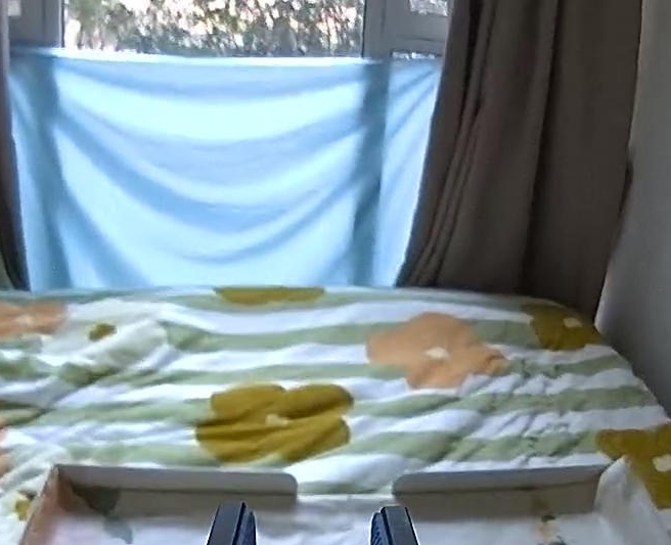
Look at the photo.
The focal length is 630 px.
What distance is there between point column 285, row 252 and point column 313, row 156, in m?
0.26 metres
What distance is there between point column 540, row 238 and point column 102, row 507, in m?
1.35 metres
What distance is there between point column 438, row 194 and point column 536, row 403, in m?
0.61 metres
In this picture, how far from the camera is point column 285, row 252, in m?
1.68 metres
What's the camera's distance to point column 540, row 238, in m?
1.62 metres
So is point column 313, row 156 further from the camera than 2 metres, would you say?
No
